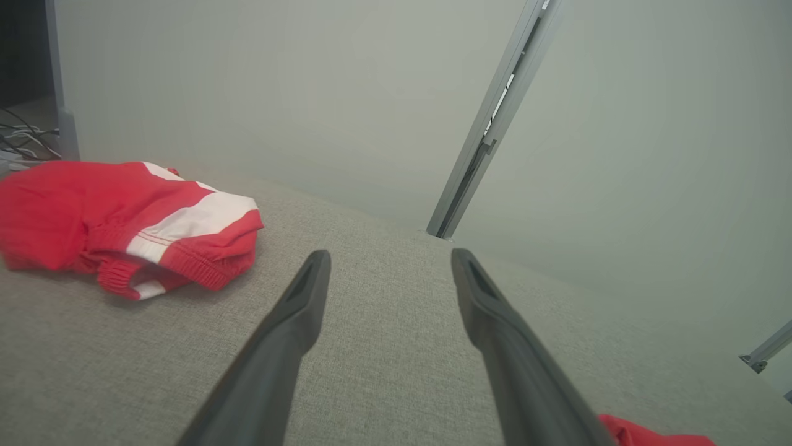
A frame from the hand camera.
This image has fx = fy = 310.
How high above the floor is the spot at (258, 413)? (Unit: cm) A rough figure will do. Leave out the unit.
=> 13
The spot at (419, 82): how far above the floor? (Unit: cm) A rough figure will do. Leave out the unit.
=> 16
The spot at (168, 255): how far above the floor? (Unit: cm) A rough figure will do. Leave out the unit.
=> 4
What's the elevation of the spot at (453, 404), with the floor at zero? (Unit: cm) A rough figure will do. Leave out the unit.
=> 0
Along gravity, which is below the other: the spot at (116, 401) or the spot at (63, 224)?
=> spot at (116, 401)
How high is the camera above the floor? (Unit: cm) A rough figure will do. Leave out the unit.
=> 19
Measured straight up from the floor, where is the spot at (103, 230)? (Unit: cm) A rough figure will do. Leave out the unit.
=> 4
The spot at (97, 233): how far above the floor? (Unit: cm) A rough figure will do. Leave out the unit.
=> 4
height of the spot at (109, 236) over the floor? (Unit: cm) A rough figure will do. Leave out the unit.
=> 4
